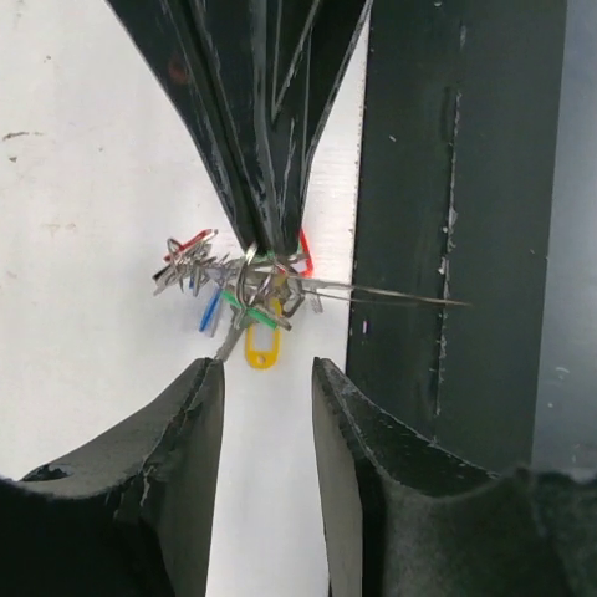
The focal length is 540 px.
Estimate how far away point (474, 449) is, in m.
0.363
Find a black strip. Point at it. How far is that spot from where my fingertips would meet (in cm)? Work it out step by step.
Where the fingertips would meet: at (266, 370), depth ≈ 14.9 cm
Black strip: at (464, 56), depth ≈ 35.7 cm
Ahead = object depth − fingertip depth = 35.7 − 14.9 = 20.8 cm
Right of the fingertips ≈ 12.9 cm
Down from the fingertips ≈ -18.3 cm
Straight-line distance = √(ahead² + right² + down²) = √(20.8² + 12.9² + (-18.3)²) = 30.6 cm
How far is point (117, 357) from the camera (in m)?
0.373
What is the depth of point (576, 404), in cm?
36.1
